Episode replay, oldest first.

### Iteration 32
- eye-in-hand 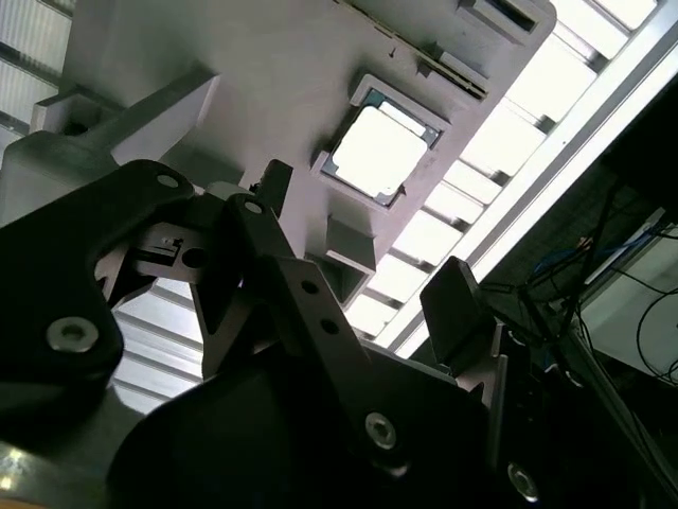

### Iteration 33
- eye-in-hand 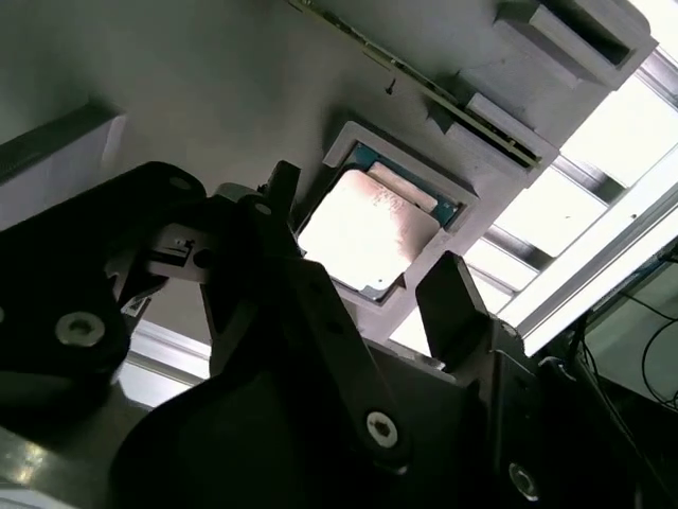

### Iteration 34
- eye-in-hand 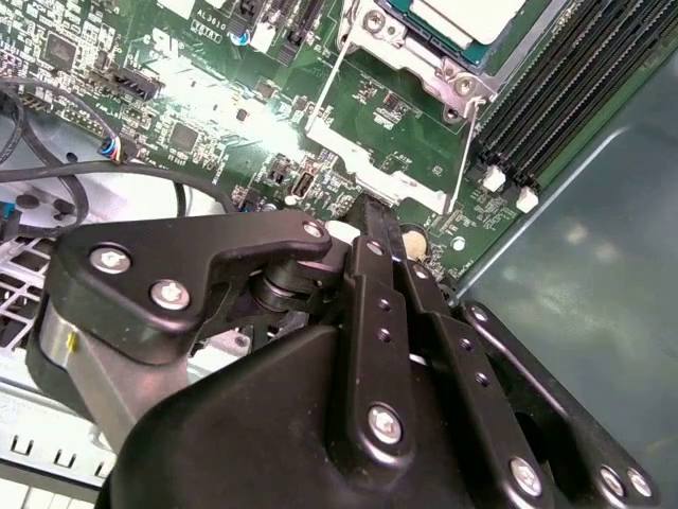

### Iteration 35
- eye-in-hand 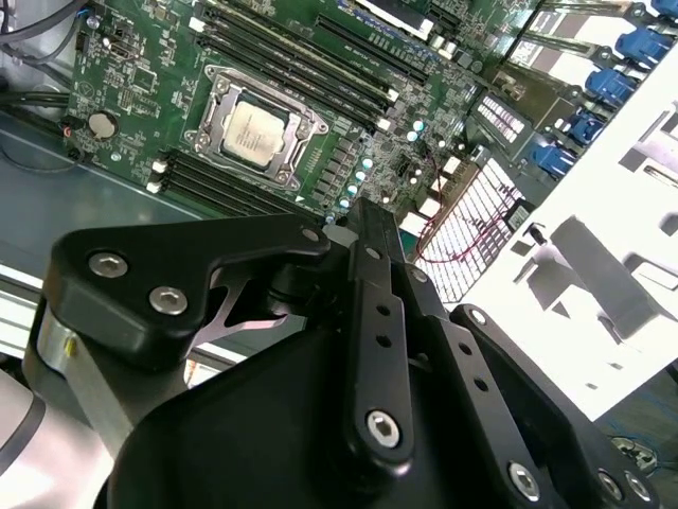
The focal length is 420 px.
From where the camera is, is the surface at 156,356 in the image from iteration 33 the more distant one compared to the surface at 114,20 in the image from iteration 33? Yes
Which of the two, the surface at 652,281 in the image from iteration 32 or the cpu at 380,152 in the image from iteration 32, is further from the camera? The surface at 652,281 in the image from iteration 32
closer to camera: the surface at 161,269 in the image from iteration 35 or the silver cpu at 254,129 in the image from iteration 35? The surface at 161,269 in the image from iteration 35
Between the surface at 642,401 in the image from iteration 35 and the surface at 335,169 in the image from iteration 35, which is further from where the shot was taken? The surface at 642,401 in the image from iteration 35
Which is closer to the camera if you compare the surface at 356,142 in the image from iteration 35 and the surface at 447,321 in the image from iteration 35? The surface at 447,321 in the image from iteration 35
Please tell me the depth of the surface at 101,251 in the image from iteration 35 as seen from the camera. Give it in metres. 0.077 meters
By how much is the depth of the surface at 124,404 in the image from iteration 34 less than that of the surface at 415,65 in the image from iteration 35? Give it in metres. 0.245 meters
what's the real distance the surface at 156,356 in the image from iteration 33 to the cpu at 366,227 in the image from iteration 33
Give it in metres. 0.145 meters
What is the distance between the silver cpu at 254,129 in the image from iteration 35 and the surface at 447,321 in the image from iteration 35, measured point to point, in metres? 0.270 meters
